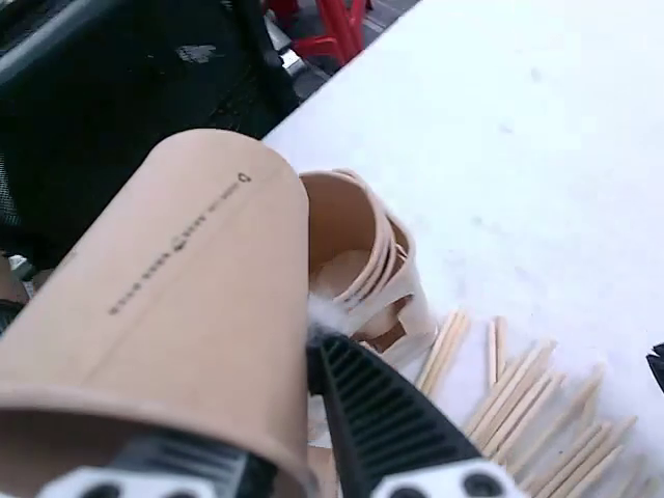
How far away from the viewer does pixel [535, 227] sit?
About 36.4cm

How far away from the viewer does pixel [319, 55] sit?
About 146.5cm

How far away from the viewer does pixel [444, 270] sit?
About 37.1cm

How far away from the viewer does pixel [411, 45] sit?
About 48.2cm

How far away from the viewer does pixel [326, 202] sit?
About 23.6cm

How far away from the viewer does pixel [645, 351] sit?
About 30.9cm

